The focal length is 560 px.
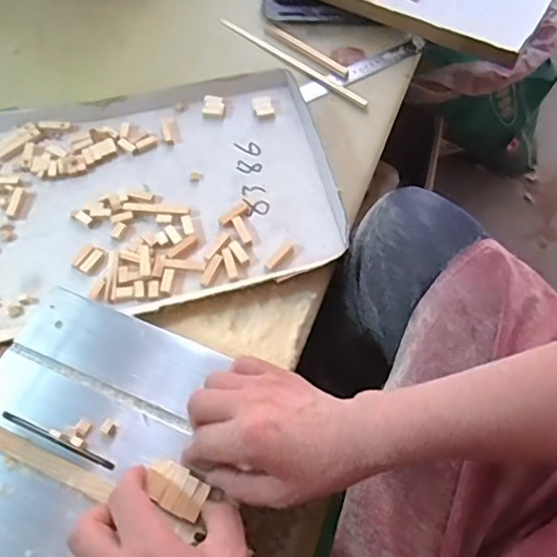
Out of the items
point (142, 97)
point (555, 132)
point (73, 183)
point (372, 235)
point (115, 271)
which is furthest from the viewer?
point (555, 132)

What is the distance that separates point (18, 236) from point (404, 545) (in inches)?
19.97

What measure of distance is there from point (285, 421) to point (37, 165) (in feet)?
1.575

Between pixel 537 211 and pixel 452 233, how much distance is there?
104.1 centimetres

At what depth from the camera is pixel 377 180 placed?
44.32 inches

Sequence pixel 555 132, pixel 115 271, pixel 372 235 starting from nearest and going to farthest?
pixel 372 235 → pixel 115 271 → pixel 555 132

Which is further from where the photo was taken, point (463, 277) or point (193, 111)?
point (193, 111)

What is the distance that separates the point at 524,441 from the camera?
0.375m

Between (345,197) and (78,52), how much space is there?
462 mm

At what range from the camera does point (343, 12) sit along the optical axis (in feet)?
2.568

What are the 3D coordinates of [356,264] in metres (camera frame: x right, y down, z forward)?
(0.081, -0.015, 0.572)

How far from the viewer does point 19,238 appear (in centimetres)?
64.2

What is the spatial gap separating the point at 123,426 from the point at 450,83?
872 mm

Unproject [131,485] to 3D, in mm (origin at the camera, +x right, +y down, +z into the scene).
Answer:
(-101, 141, 402)

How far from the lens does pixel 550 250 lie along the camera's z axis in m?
1.345

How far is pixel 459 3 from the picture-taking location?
0.794 m

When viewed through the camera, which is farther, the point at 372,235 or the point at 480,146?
the point at 480,146

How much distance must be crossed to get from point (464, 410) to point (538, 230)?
1151mm

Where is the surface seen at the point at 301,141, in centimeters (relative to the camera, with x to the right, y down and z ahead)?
(2.9, -17.2, 68.6)

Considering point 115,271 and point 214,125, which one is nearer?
point 115,271

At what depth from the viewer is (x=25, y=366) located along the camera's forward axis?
493 millimetres

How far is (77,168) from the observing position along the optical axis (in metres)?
0.681

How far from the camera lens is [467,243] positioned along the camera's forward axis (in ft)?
1.662
